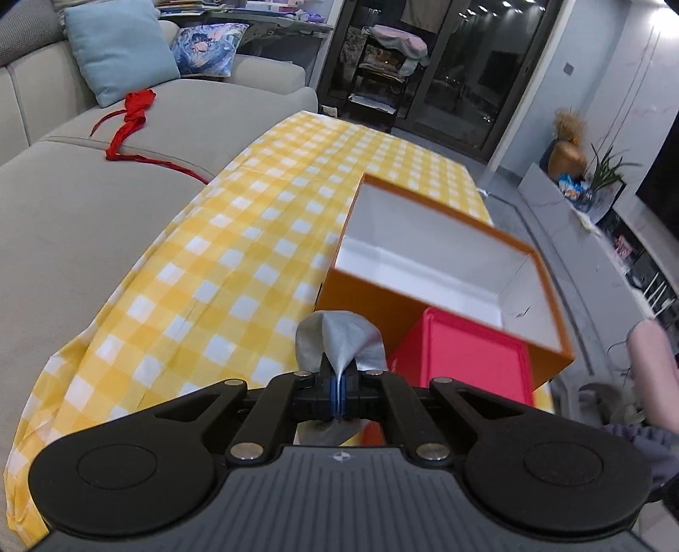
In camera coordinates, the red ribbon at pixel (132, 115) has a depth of 58.4 centimeters.
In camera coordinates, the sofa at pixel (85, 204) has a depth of 38.6 centimeters.
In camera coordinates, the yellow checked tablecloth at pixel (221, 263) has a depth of 39.1 centimeters.
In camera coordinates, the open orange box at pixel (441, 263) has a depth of 49.5 centimeters.
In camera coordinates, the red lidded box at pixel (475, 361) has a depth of 24.5 centimeters.
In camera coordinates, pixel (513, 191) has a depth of 233.8 centimeters.
